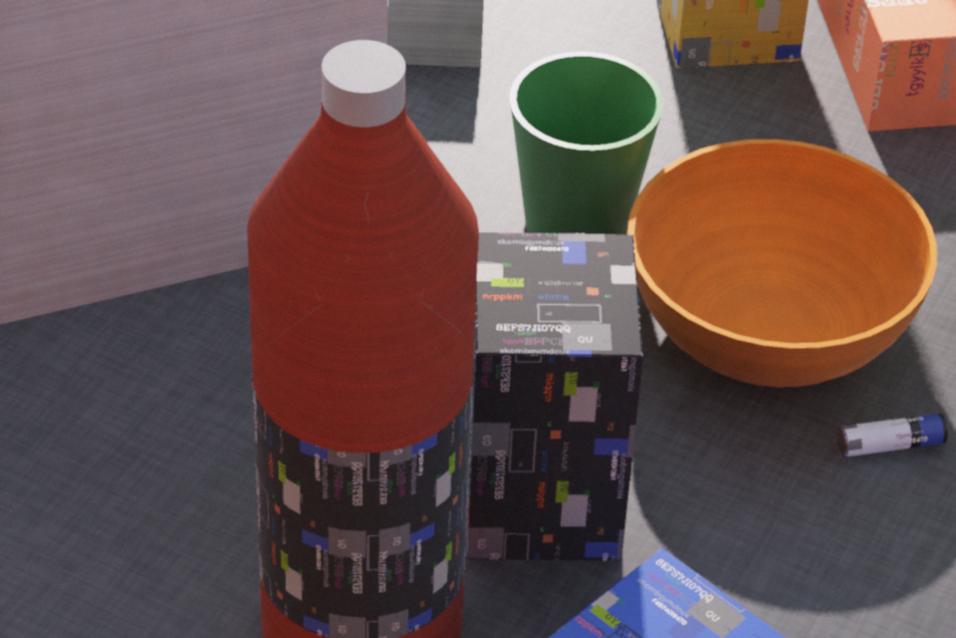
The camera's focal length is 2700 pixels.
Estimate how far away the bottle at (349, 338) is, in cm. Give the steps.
True size ≈ 8.6 cm
Edge pixels: (251, 338), (473, 338)
Size in the image = 473 − 251 = 222 px
Distance from the camera = focal length × true size ÷ size in the image = 2700 × 8.6 ÷ 222 = 104.6 cm
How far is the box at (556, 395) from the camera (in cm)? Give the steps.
True size ≈ 15.0 cm
Edge pixels: (549, 560), (563, 233)
Size in the image = √((563 − 549)² + (560 − 233)²) = 327 px
Distance from the camera = focal length × true size ÷ size in the image = 2700 × 15.0 ÷ 327 = 123.9 cm
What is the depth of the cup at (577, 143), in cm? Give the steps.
True size ≈ 6.7 cm
Edge pixels: (515, 143), (652, 143)
Size in the image = 652 − 515 = 137 px
Distance from the camera = focal length × true size ÷ size in the image = 2700 × 6.7 ÷ 137 = 132.0 cm
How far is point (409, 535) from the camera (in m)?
1.089
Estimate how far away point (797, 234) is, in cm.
135.0
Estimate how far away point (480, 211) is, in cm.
138.3
